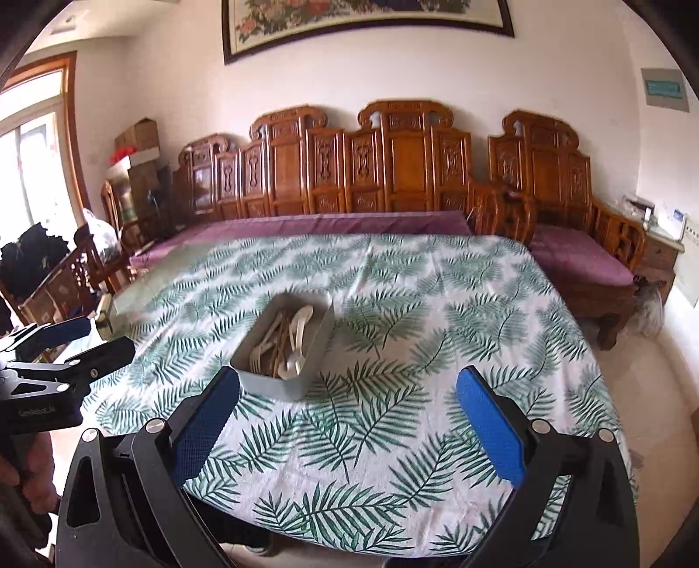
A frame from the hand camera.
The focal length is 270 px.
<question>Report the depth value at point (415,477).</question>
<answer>256 mm.</answer>
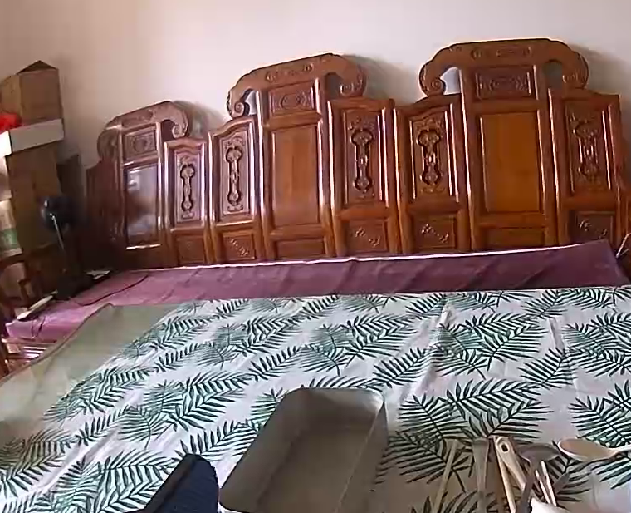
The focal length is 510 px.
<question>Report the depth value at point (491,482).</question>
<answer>440 mm.</answer>
